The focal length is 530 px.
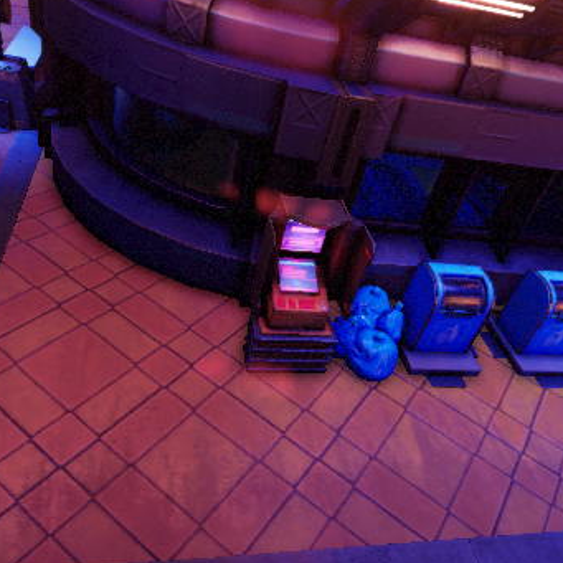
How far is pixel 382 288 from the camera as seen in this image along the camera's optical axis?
7.75 metres

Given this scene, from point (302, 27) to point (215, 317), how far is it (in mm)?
3562

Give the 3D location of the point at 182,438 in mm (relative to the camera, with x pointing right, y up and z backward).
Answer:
(-1013, -1590, -5358)

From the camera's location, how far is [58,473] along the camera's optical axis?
4800mm

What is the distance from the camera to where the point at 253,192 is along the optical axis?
679cm

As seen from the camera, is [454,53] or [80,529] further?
[454,53]

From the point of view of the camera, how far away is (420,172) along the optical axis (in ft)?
24.3

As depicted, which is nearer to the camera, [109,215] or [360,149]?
[360,149]

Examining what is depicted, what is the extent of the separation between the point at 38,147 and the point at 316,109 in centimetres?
593

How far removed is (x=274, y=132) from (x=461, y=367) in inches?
151

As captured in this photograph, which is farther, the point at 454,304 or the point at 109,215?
the point at 109,215

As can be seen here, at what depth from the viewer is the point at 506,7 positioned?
16.6 ft

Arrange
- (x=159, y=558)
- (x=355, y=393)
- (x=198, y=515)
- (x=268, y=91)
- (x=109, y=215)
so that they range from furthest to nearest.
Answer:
1. (x=109, y=215)
2. (x=355, y=393)
3. (x=268, y=91)
4. (x=198, y=515)
5. (x=159, y=558)

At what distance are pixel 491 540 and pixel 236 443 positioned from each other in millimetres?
2663

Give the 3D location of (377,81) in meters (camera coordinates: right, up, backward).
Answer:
(1.08, 2.27, -6.01)

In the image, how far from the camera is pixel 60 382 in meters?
5.56

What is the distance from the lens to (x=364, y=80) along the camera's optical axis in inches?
224

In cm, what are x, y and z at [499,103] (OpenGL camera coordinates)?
(261, 214, -638)

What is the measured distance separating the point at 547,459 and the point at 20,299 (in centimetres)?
650

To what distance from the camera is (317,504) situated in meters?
5.12

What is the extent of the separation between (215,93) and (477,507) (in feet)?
16.7

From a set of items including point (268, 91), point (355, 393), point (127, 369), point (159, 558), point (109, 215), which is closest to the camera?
point (159, 558)

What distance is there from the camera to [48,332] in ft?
19.8
